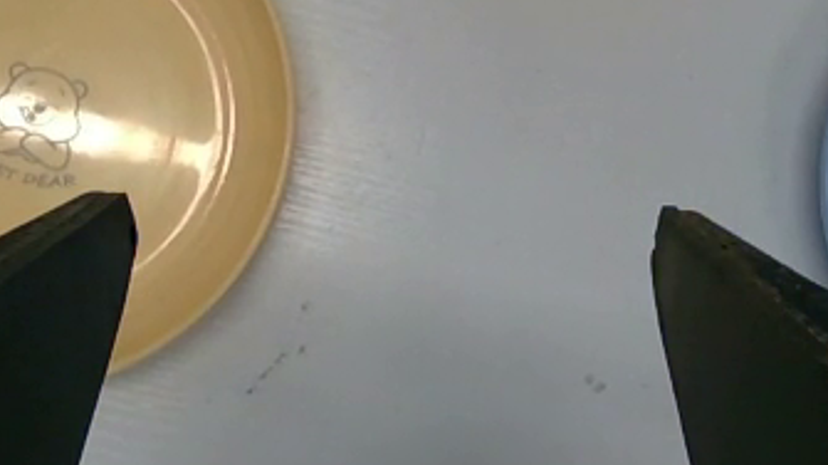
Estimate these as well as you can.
- With pixel x increasing to the right, is the yellow plate at pixel (11, 30)'s x-coordinate minus the image centre's x positive or negative?
= negative
- If someone accidentally deleted half the image and the yellow plate at pixel (11, 30) vanished, which half went, left or right?
= left
